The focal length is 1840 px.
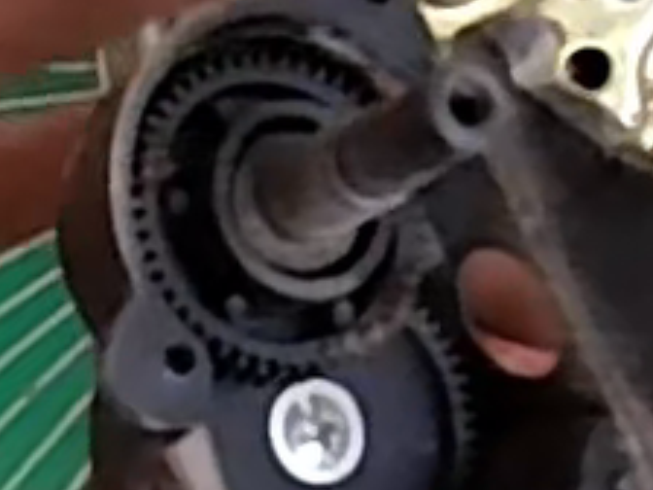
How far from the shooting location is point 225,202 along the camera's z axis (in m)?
0.15

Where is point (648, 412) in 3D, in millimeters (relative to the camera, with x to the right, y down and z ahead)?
(27, 14, 160)

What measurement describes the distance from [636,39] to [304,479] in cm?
14.4

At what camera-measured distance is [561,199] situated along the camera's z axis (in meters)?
0.16

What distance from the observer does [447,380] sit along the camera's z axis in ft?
0.57

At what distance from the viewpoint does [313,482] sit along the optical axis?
0.549 feet

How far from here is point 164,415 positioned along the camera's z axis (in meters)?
0.14

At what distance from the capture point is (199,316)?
0.15 metres

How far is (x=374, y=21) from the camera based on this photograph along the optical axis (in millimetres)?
161

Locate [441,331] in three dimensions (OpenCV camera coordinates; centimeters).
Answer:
(1.1, 0.8, 17.4)

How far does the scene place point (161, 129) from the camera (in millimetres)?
153

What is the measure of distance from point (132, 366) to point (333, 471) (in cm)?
3.1

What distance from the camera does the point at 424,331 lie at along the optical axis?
174 mm

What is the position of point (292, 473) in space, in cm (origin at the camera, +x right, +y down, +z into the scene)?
(-0.3, 2.1, 16.6)
